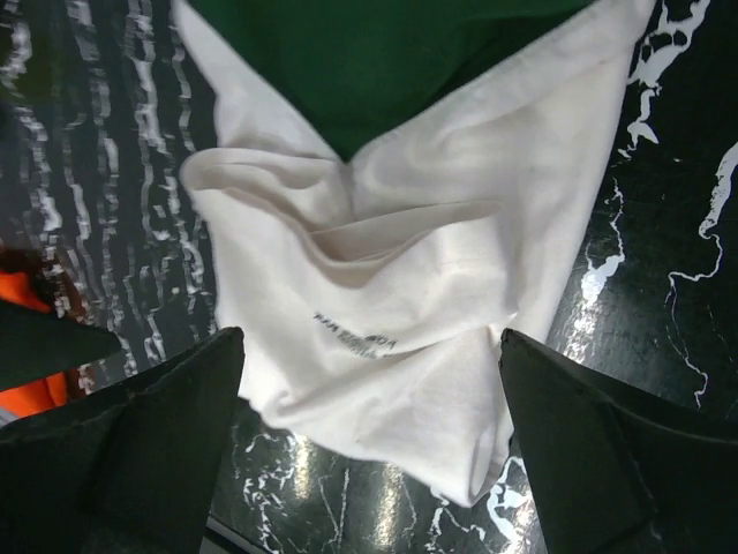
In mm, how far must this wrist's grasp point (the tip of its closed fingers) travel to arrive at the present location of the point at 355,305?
71

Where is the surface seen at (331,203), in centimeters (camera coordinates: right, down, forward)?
(-2.2, -4.0, 23.4)

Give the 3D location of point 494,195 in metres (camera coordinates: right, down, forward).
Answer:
(0.062, -0.044, 0.232)

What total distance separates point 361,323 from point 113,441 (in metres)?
0.178

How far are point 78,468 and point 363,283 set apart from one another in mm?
150

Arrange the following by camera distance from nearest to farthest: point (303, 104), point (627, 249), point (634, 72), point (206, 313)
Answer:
point (634, 72)
point (627, 249)
point (303, 104)
point (206, 313)

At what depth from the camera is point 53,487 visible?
0.202 feet

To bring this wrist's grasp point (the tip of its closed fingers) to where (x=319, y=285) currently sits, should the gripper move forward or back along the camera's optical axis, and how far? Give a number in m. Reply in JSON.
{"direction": "forward", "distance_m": 0.069}

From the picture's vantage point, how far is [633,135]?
0.646 ft

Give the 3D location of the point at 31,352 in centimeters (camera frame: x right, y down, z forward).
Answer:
(-19.6, 4.0, 25.5)

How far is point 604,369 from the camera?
0.235 m

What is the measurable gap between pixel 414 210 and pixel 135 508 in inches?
7.10

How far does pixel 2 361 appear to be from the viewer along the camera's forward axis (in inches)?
9.81

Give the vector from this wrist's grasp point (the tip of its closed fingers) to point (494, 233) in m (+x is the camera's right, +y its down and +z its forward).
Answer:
(0.056, -0.041, 0.053)

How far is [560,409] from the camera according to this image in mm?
100

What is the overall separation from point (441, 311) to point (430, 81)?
0.361 feet

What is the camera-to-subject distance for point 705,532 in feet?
0.198

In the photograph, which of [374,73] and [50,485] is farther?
[374,73]

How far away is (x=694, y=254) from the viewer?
20.0cm

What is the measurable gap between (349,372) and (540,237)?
0.423 feet

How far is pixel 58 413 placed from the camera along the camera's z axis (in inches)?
3.28

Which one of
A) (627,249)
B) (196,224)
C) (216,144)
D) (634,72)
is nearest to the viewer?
(634,72)

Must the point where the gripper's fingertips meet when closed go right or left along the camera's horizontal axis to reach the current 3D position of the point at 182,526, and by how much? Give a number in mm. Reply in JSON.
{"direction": "left", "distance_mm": 42}

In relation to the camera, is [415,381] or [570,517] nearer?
[570,517]

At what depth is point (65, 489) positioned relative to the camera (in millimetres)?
64

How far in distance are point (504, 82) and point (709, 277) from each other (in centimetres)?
12.7

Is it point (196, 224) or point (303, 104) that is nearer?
point (303, 104)
